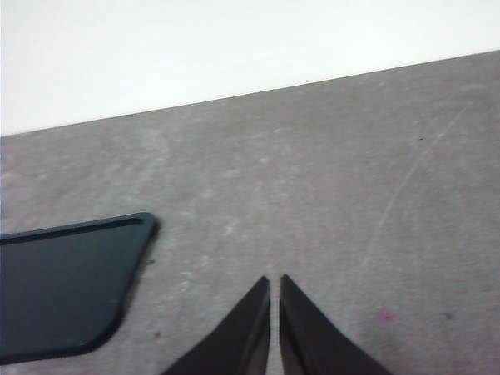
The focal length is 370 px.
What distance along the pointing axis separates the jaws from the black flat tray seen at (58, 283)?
0.175 metres

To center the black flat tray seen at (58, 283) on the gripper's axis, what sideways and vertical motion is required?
left by 0.187 metres, then down by 0.116 metres

